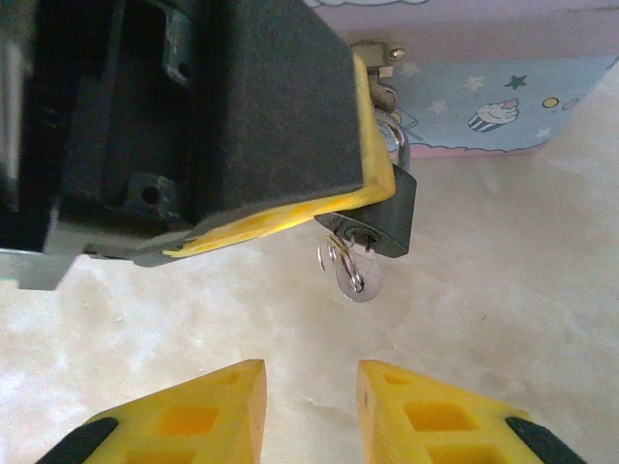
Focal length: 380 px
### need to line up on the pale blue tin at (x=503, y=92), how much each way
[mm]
Right 66 millimetres; up 61 millimetres.

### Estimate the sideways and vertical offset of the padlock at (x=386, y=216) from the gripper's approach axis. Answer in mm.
Right 22 millimetres; up 30 millimetres.

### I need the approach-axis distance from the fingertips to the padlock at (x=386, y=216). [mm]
33 millimetres.

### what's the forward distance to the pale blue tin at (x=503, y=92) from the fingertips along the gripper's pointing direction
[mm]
70 millimetres.

